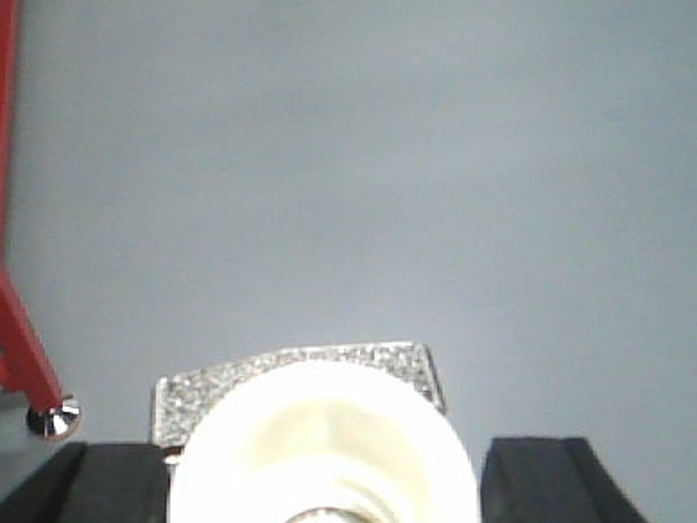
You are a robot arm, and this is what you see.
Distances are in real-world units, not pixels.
The distance of pixel x=20, y=355 from pixel x=355, y=76 is about ninety-four centimetres.
The picture puts pixel x=124, y=249 at a depth of one hundred fifty-one centimetres.
As for pixel x=20, y=355 and pixel x=233, y=34, the farther away is pixel x=233, y=34.
Along the camera's viewing axis, pixel x=233, y=70 is one hundred eighty-one centimetres out.
Between pixel x=384, y=115 and pixel x=690, y=407, the greater distance from the camera belongs to pixel x=384, y=115.
From where the picture was taken, pixel x=355, y=76 is about one hundred eighty-one centimetres away.
